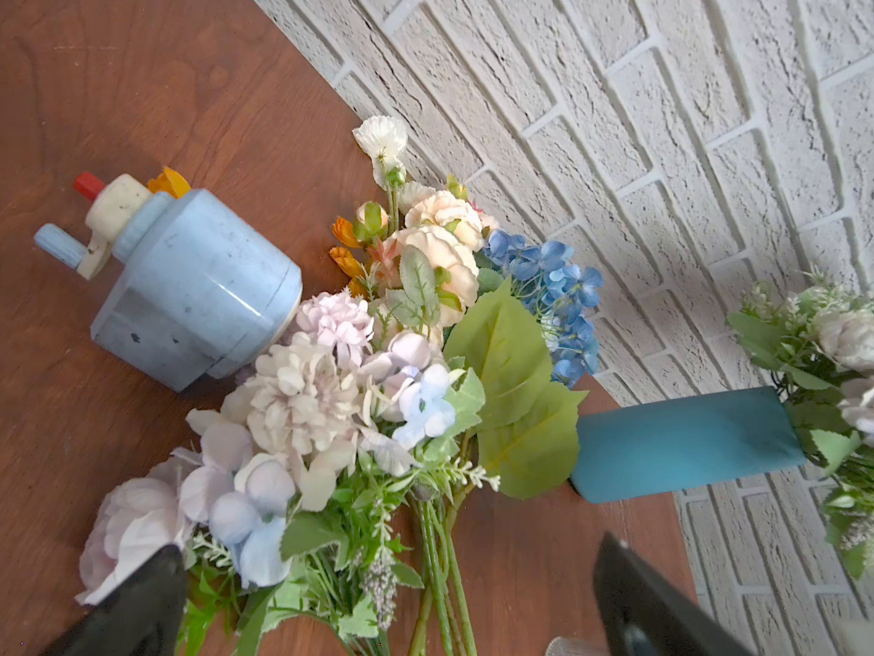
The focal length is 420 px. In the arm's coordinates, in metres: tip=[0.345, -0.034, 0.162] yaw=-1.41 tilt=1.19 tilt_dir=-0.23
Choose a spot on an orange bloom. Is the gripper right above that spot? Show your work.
Orange bloom: at (343, 229)
Spot straight below the gripper: (155, 588)
Gap right in the image ≈ 0.068 m
Gap up in the image ≈ 0.229 m
Image right, in the arm's axes = (cos(yaw), sin(yaw)) = (cos(-1.41), sin(-1.41)) = (0.160, -0.987)
Image up, in the arm's axes = (-sin(yaw), cos(yaw)) = (0.987, 0.160)
Move = gap right × image right + gap up × image up = 0.068 × (0.160, -0.987) + 0.229 × (0.987, 0.160) = (0.237, -0.030) m
Goal = tip + move = (0.345, -0.034) + (0.237, -0.030) = (0.582, -0.064) m
Length of the move = √(0.237² + (-0.030)²) = 0.239 m
Lined up (within 0.02 m)? 0.239 ≥ 0.02, so no
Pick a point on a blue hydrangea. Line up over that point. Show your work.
Blue hydrangea: at (557, 288)
Spot straight below the gripper: (155, 588)
Gap right in the image ≈ 0.286 m
Gap up in the image ≈ 0.246 m
Image right, in the arm's axes = (cos(yaw), sin(yaw)) = (cos(-1.41), sin(-1.41)) = (0.160, -0.987)
Image up, in the arm's axes = (-sin(yaw), cos(yaw)) = (0.987, 0.160)
Move = gap right × image right + gap up × image up = 0.286 × (0.160, -0.987) + 0.246 × (0.987, 0.160) = (0.289, -0.243) m
Goal = tip + move = (0.345, -0.034) + (0.289, -0.243) = (0.634, -0.277) m
Length of the move = √(0.289² + (-0.243)²) = 0.378 m
Lined up before moving (within 0.02 m)? 0.378 ≥ 0.02, so no
